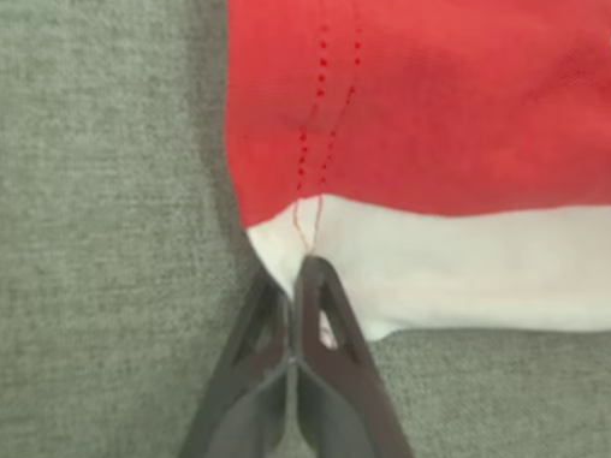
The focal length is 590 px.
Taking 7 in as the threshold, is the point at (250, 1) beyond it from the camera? no
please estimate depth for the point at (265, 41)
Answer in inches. roughly 3.3 in
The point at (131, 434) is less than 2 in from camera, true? no
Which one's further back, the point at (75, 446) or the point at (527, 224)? the point at (527, 224)
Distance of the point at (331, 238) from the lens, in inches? roughly 3.7 in
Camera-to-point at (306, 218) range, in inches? roughly 3.7 in
